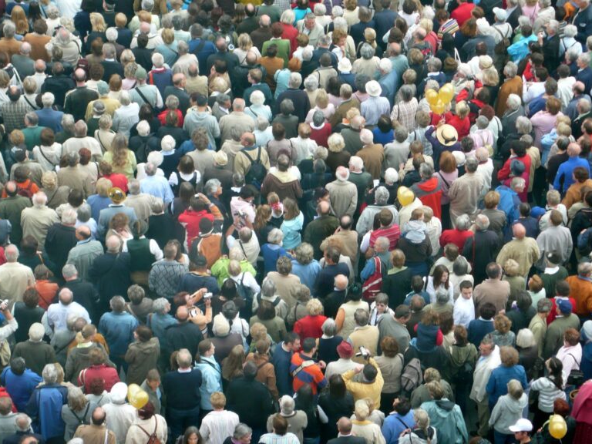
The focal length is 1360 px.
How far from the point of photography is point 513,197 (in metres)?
19.5

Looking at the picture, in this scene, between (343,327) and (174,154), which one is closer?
(343,327)

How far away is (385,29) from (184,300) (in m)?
8.74

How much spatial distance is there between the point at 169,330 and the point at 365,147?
16.4 ft

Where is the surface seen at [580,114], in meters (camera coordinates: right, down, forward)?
(4.48, -1.69, 21.24)

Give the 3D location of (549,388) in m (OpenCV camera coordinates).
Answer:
(3.04, 1.99, 16.22)

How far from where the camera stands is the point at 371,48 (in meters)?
22.7

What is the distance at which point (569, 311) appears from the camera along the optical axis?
17.1 m

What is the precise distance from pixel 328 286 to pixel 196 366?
247cm

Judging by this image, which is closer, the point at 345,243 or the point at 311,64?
the point at 345,243

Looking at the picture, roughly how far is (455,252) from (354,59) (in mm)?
6433

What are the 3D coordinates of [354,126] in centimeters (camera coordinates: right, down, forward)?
(89, -146, 2064)

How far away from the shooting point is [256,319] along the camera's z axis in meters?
17.3

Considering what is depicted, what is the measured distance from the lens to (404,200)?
19074mm

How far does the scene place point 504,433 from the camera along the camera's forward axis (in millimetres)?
16326

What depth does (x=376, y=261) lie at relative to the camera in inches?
718

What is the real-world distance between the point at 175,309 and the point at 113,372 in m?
2.20

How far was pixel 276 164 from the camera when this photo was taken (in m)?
20.1

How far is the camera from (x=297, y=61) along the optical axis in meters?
22.3

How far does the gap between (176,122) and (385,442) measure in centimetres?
710
